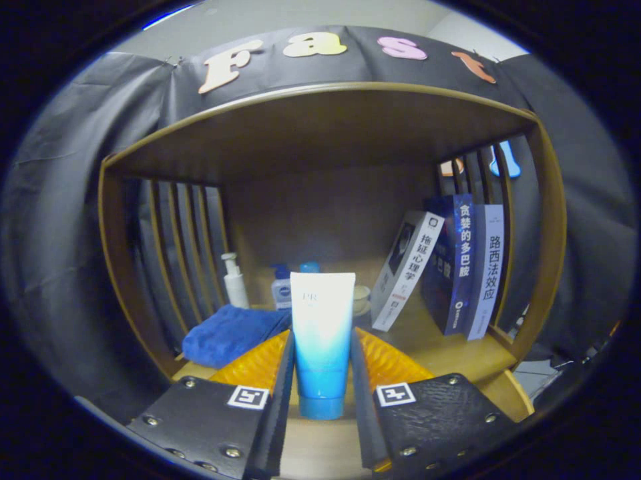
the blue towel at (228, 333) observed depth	0.300 m
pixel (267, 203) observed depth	0.508 m
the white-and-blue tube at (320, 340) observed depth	0.121 m
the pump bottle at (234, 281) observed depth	0.432 m
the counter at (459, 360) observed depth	0.231 m
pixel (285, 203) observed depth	0.506 m
